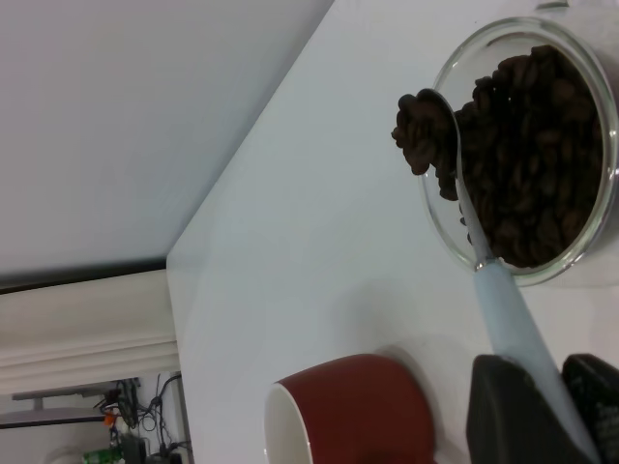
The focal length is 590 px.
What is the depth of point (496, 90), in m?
0.209
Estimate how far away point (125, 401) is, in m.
1.977
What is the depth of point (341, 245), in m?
0.456
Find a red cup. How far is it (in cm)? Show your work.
Pixel: (353, 410)
Edge pixels: (266, 409), (428, 409)
Size in the image = 428 - 266 = 162 px
Physical size ≈ 10.4 cm
Distance = focal length × physical size / size in the image = 590 × 10.4 / 162 = 37.9 cm
